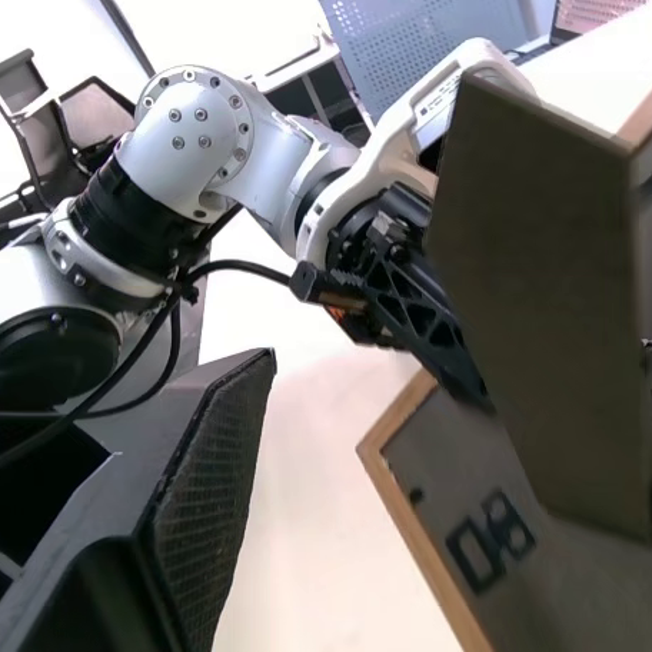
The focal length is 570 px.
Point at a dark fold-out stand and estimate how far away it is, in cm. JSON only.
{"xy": [539, 310], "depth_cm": 11.0}
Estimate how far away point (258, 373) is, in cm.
9.3
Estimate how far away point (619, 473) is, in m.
0.14
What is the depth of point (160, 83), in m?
0.25
